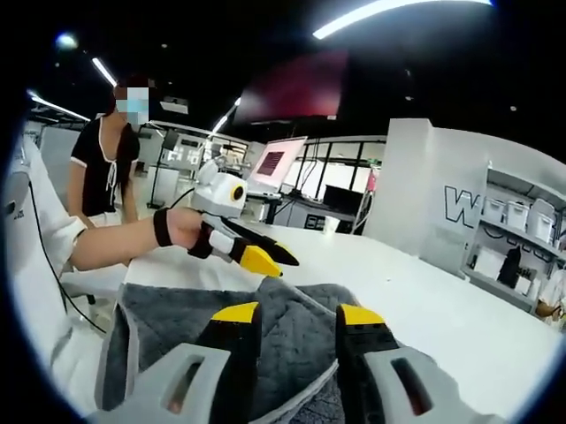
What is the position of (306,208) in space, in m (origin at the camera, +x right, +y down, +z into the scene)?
(0.155, -0.163, 2.352)

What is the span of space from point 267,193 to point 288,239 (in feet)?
0.573

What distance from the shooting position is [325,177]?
4678 millimetres

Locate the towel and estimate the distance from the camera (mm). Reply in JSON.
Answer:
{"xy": [159, 327], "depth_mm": 131}

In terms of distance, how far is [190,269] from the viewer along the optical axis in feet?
0.904

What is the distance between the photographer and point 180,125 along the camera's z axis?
5.016 m

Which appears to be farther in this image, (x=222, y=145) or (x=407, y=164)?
(x=222, y=145)

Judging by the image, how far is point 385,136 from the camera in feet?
10.811

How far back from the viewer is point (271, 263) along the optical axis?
0.654 feet

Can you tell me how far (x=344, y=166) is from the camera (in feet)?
13.789

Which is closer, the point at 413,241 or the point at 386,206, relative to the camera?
the point at 413,241

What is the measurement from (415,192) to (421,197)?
0.119m

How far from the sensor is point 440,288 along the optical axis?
0.473 meters

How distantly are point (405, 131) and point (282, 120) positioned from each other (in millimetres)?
2592

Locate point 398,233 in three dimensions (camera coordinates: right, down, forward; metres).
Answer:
(1.465, 0.179, 2.335)

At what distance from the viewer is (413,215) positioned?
219.5 cm

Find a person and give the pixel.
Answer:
[110,168]

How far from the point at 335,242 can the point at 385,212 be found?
2097mm

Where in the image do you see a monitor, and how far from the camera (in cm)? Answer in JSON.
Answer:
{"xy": [279, 163], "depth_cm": 72.5}

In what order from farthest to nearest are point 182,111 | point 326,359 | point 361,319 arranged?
point 182,111
point 326,359
point 361,319
